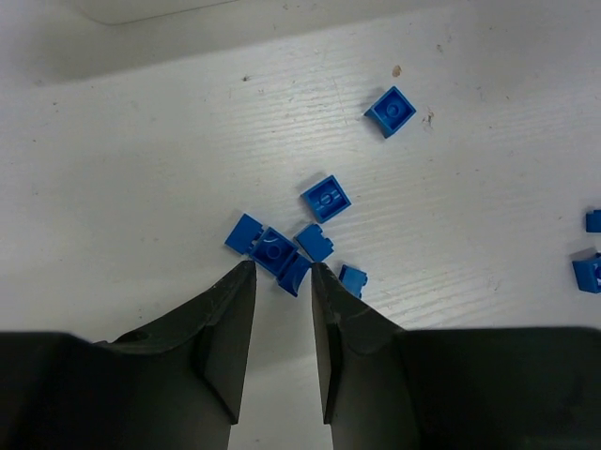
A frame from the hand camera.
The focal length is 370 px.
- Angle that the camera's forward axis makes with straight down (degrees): 7
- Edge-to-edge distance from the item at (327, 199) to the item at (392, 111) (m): 0.031
